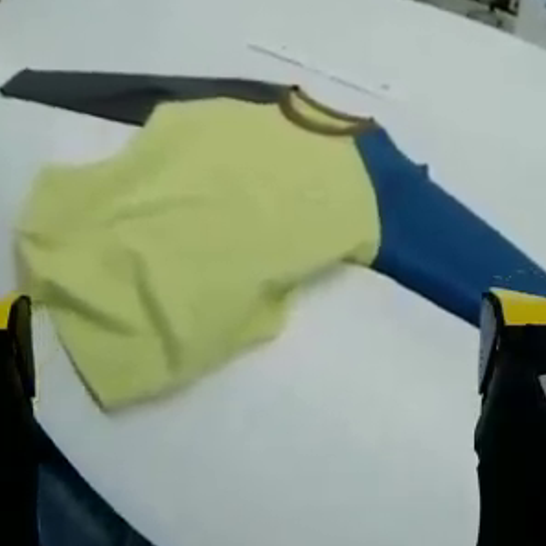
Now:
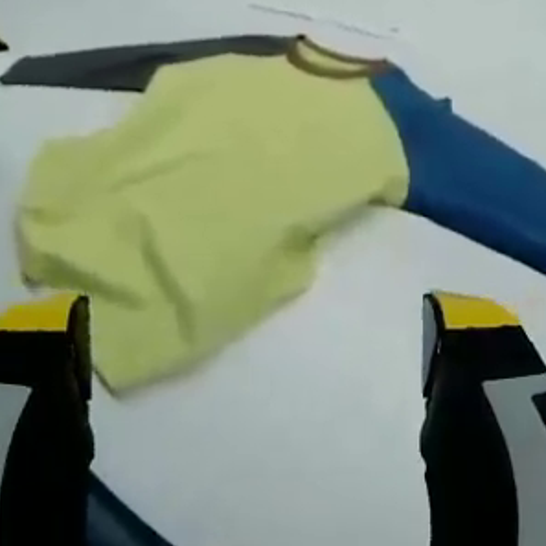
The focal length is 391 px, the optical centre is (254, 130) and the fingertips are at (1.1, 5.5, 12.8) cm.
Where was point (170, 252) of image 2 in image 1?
[161, 290]
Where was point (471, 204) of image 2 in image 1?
[436, 270]
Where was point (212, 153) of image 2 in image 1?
[202, 199]
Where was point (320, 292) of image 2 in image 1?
[290, 339]
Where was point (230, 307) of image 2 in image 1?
[211, 345]
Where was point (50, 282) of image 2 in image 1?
[47, 303]
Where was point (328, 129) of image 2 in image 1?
[311, 186]
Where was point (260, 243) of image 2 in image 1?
[241, 290]
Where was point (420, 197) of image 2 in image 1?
[389, 259]
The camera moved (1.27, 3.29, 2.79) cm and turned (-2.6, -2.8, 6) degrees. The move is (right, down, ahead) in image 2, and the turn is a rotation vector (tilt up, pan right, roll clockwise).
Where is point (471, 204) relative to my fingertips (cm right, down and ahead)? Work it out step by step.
Match in image 1: (436, 270)
Lens distortion: too large to triangulate
Depth by eye ~ 27.4 cm
Right of the camera ~ 17.3 cm
Down from the camera ~ 6.0 cm
From the fingertips = (right, down, depth) - fingertips = (17.3, 6.0, 27.4) - (1.1, 5.5, 12.8) = (16.2, 0.5, 14.6) cm
Is that point where the fingertips would close? no
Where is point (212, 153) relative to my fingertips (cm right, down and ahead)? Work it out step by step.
Match in image 1: (202, 199)
Lens distortion: small
Without the rotation = (202, 199) rotated by (2.6, 2.8, -6) degrees = (228, 185)
Parallax in y = 185 - 153 = 32 px
Pixels from centre = 185 - 130 = 55 px
Depth = (focal length * move down - pixels from centre * move ahead) / parallax = (391 * 3.29 - 55 * 2.79) / 32 = (1286.39 - 153.45) / 32 = 1132.94 / 32 = 35.4 cm
Right of the camera = (x - centre x) * depth / focal length = (212 - 254) * 35.4 / 391 = -3.8 cm
Down from the camera = (y - centre y) * depth / focal length = (153 - 130) * 35.4 / 391 = 2.1 cm
From the fingertips = (right, down, depth) - fingertips = (-3.8, 2.1, 35.4) - (1.1, 5.5, 12.8) = (-4.9, -3.4, 22.6) cm
Is that point where the fingertips would close? no
